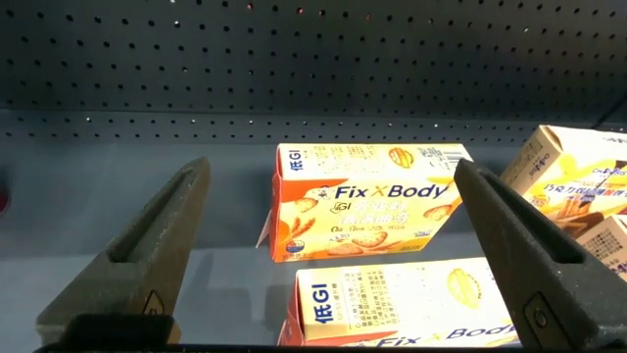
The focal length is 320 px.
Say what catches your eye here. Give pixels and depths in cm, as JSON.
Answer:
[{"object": "back orange box", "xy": [367, 211], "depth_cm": 27.5}]

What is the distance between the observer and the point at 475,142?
0.492 meters

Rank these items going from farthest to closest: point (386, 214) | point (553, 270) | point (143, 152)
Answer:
point (143, 152), point (386, 214), point (553, 270)

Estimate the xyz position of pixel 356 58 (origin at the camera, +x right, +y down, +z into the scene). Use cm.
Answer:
(4.9, -13.1, 36.2)

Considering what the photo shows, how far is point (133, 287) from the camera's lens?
0.225ft

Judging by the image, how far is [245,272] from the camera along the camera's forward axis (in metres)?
0.314

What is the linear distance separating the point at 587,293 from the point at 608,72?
1.673 ft

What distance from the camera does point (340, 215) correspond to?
27.3 cm

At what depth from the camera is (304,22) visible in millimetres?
321

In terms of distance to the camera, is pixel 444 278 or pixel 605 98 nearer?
pixel 444 278

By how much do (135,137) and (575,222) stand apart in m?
0.518

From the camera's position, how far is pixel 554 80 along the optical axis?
422 millimetres

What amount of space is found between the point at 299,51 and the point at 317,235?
7.67 inches

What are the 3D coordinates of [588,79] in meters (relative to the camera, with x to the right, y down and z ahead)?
(0.367, -0.127, 0.428)

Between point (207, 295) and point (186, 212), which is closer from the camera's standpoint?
point (186, 212)

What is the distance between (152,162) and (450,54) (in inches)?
14.69

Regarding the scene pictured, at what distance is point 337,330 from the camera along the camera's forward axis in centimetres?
16.5

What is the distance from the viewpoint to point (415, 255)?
349 mm
